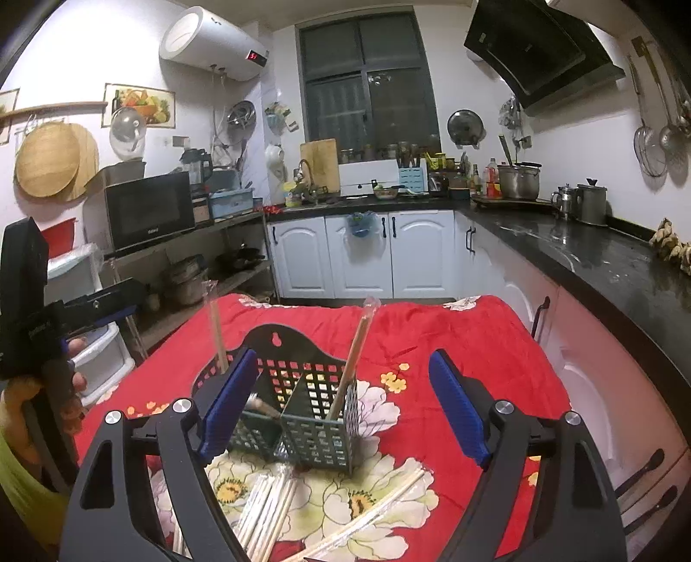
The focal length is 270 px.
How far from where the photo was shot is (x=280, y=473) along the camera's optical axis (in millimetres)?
248

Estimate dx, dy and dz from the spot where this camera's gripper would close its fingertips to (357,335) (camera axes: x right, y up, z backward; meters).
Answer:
(0.011, -0.008, -0.097)

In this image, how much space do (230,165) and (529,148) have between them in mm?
2164

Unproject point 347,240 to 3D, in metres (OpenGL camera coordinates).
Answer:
(0.026, 0.280, -1.692)

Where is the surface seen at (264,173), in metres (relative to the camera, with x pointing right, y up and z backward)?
(-0.636, 0.883, -1.925)

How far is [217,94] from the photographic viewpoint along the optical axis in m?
1.50

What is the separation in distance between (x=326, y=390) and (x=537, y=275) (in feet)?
1.61

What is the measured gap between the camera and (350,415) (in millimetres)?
236

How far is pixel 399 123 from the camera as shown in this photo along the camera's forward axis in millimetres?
1903

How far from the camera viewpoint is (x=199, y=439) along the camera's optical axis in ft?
0.20

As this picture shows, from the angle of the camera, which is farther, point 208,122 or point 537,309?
point 208,122

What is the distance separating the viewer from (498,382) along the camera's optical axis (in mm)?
324

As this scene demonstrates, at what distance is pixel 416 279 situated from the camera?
168.9 centimetres

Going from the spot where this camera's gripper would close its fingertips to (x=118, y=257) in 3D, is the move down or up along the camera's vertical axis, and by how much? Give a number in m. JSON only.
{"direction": "up", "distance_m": 0.136}

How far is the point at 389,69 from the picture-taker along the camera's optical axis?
1.74 meters

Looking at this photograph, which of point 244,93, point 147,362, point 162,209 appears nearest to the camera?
point 147,362

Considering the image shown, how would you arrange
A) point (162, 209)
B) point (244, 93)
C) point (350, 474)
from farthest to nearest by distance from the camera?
point (244, 93) > point (162, 209) > point (350, 474)

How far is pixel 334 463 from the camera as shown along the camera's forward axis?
0.796 feet

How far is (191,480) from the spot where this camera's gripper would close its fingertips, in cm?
9.5

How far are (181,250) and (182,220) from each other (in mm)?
608

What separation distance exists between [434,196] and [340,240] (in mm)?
777

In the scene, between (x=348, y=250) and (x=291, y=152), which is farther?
(x=291, y=152)

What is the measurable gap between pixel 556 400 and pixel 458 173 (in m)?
1.89

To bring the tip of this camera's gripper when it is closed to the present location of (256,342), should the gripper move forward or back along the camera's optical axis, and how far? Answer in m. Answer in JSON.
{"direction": "forward", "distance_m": 0.154}

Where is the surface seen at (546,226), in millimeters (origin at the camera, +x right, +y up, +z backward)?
(602, 169, -605)

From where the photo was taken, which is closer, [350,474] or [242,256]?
[350,474]

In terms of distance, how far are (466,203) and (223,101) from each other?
1.94m
